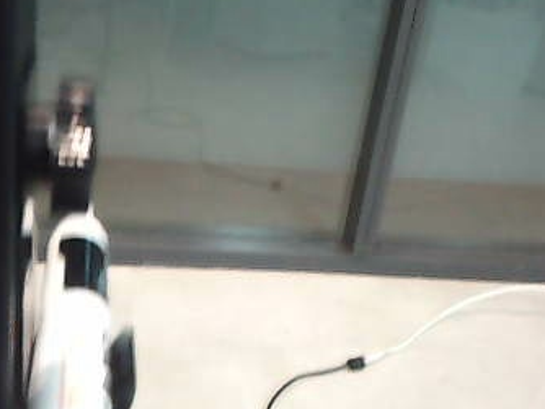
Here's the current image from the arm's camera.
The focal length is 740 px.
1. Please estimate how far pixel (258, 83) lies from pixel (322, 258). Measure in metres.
0.48 m
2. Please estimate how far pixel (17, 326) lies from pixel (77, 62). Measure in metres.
1.55 m
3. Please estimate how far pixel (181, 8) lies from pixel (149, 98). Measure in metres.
0.22 m
